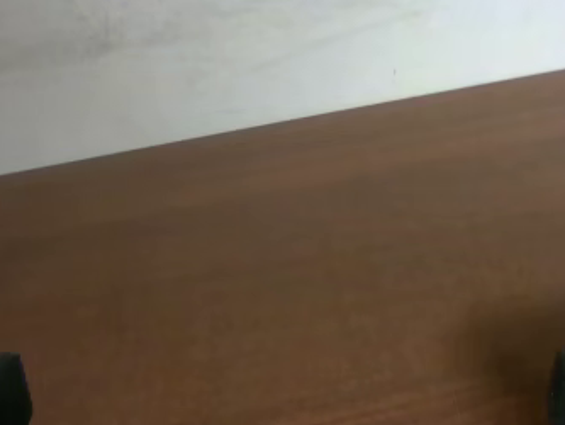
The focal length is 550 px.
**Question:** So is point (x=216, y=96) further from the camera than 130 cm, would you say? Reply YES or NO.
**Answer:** NO

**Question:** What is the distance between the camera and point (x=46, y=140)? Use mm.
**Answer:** 621 mm

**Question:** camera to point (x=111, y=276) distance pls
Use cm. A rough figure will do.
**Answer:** 43 cm

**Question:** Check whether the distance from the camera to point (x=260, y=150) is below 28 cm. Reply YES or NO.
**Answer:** NO

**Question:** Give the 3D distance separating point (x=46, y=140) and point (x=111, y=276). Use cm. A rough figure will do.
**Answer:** 27 cm

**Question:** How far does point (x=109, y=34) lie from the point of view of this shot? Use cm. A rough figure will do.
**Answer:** 57 cm

